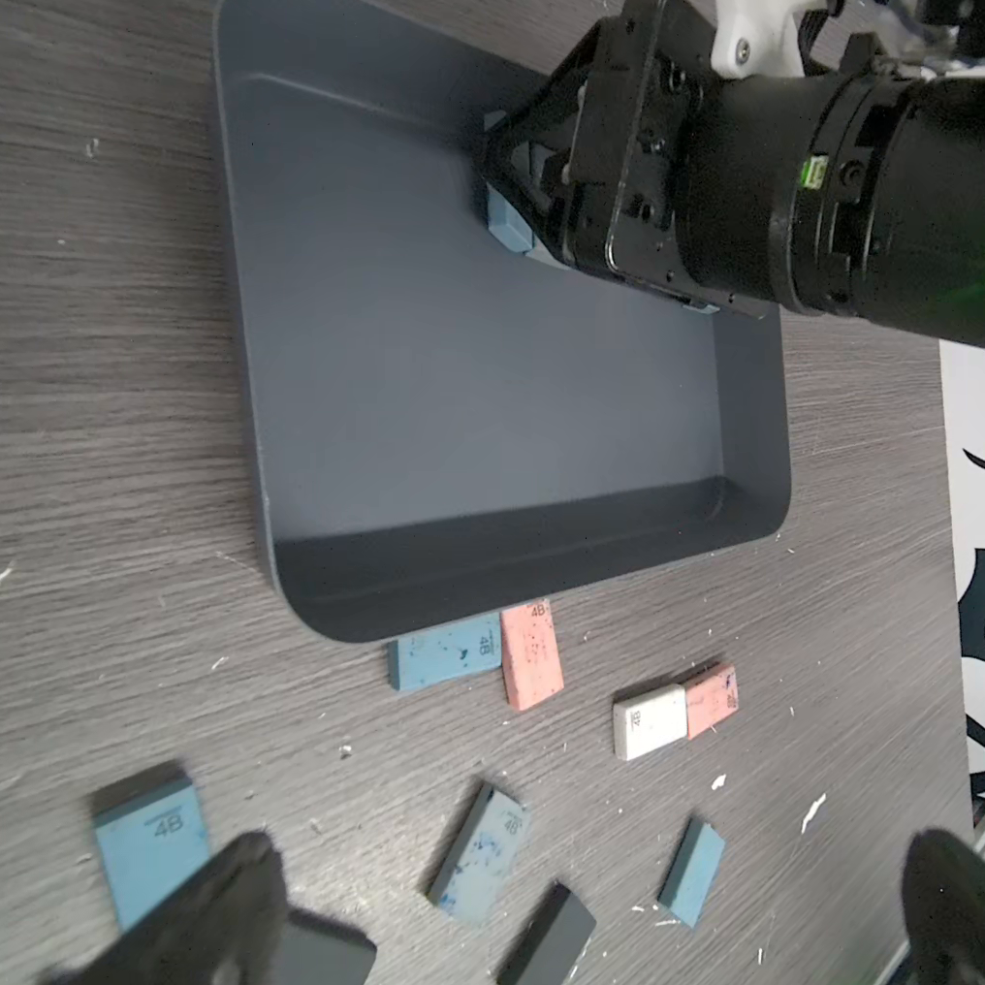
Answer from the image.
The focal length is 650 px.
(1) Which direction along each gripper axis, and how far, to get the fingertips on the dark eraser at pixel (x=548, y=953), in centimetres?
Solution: Left 1.4 cm, down 20.1 cm, forward 10.7 cm.
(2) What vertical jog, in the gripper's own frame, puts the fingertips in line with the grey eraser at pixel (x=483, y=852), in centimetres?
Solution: Down 14.5 cm.
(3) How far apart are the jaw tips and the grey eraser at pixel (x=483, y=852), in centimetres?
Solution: 18.7 cm.
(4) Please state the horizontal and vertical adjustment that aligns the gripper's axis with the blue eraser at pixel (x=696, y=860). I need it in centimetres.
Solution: Right 6.3 cm, down 23.1 cm.
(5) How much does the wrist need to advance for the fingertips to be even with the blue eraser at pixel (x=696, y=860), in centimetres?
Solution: 17.0 cm.
